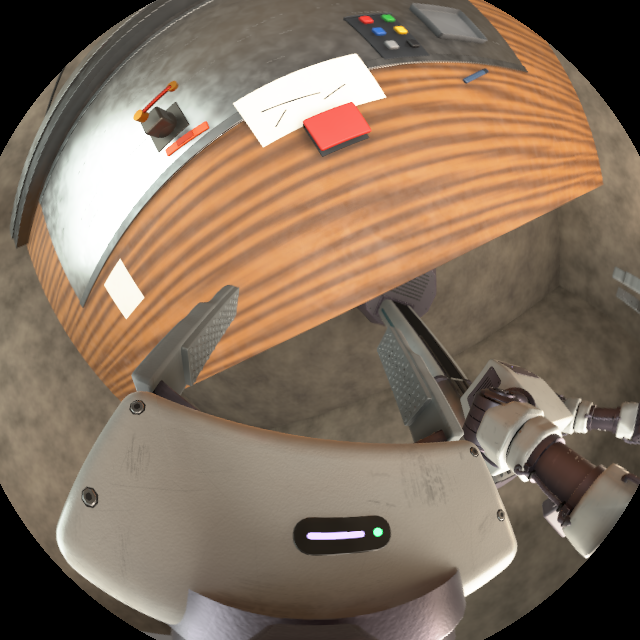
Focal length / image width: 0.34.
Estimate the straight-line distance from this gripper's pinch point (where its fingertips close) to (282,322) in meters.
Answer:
0.439

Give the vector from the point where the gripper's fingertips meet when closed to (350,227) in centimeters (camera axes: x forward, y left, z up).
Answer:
(31.5, -7.5, 21.2)

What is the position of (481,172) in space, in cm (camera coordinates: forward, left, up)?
(37.0, -43.4, 39.7)

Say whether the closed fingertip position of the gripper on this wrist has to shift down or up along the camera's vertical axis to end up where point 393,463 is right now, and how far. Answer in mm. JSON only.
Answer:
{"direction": "down", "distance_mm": 34}

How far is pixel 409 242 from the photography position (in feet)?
1.563

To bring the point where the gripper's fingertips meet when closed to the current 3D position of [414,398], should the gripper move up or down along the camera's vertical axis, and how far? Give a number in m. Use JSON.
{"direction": "down", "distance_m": 0.039}

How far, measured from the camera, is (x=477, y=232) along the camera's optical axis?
1.487ft

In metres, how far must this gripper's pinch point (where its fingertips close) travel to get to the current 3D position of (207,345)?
0.073

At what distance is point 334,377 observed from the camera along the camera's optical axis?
180.6 cm

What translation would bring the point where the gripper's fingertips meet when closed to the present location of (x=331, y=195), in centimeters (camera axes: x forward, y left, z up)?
(28.0, -3.0, 27.7)

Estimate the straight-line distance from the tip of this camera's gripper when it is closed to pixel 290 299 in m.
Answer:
0.407

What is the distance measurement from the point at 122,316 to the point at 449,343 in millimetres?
2183

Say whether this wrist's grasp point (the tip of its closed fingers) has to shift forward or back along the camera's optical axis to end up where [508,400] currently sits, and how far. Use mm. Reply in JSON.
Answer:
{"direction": "forward", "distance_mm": 93}

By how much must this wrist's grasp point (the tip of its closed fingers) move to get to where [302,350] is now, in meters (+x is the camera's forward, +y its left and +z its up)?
(1.517, 0.131, -0.235)

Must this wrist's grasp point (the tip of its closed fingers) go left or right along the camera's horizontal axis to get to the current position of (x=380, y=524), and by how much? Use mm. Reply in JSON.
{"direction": "right", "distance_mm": 17}

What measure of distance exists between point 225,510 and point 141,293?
741 millimetres

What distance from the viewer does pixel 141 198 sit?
0.374m

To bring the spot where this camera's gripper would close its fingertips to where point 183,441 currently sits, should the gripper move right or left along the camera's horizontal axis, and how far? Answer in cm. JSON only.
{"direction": "left", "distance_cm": 2.3}

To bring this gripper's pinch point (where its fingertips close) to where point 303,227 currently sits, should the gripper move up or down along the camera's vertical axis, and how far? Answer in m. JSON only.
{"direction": "up", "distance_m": 0.210}

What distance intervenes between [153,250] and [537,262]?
2.729 meters
